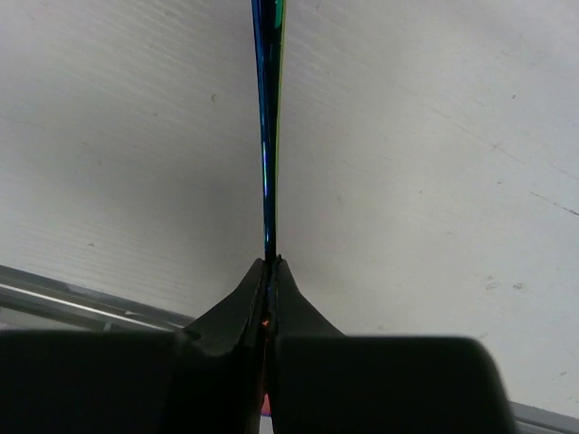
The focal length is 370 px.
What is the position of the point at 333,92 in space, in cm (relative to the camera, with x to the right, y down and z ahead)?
(1.6, -4.5, 13.6)

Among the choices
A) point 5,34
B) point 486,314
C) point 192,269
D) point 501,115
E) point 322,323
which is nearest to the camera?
point 322,323

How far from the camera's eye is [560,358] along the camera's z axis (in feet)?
0.844

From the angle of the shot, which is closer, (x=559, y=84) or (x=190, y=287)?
(x=559, y=84)

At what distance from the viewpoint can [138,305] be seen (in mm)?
217

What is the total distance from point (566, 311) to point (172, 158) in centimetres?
24.1

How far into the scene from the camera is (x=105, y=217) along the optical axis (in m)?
0.171

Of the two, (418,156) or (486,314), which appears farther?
(486,314)

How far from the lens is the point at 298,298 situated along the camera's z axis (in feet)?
0.328

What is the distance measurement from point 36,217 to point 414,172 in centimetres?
17.2

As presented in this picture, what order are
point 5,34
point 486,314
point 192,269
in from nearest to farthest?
point 5,34
point 192,269
point 486,314

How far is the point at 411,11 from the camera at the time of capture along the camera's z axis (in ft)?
0.393

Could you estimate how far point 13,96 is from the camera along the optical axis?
134 mm

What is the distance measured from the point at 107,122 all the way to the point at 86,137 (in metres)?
0.012

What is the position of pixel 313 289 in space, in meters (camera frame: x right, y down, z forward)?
(0.013, 0.040, 0.206)

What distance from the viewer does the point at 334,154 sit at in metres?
0.152

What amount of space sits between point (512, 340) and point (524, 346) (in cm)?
1.3

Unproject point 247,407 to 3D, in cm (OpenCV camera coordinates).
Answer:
(-0.8, 3.5, 6.6)

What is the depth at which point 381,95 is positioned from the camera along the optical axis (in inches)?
5.39

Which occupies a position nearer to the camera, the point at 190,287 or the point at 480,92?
the point at 480,92

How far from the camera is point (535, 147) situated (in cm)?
15.1

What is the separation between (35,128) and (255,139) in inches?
3.35

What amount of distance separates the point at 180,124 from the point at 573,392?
0.354m
